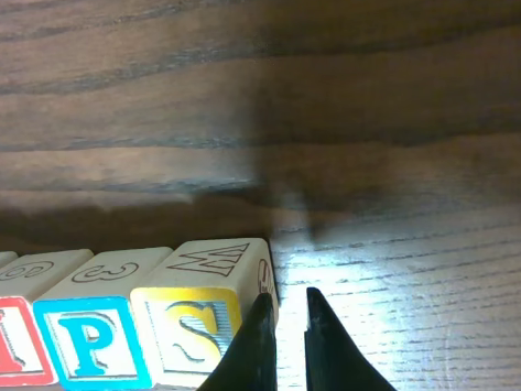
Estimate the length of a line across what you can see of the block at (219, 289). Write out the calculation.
Real span ~ 4.5 cm
Endpoints: (145, 353), (268, 248)
Span in pixels = sqrt((268 - 145)**2 + (353 - 248)**2) = 162 px
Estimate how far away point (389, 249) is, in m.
0.11
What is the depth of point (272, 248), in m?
0.12
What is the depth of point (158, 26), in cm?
10.2
